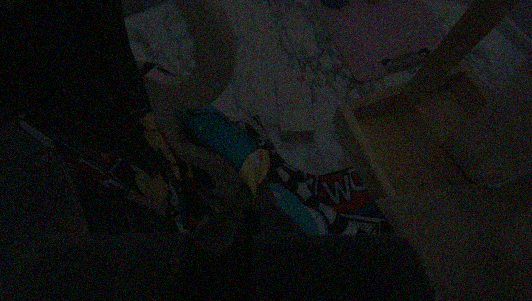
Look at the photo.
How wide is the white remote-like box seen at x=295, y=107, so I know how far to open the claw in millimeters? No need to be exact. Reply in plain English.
Roughly 55 mm.

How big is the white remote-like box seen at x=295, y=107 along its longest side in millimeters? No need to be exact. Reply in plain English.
I'd say 114 mm.

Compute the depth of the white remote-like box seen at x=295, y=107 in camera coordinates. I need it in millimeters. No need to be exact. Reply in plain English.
The depth is 444 mm.

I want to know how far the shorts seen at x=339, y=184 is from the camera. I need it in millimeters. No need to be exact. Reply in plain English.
Roughly 381 mm.

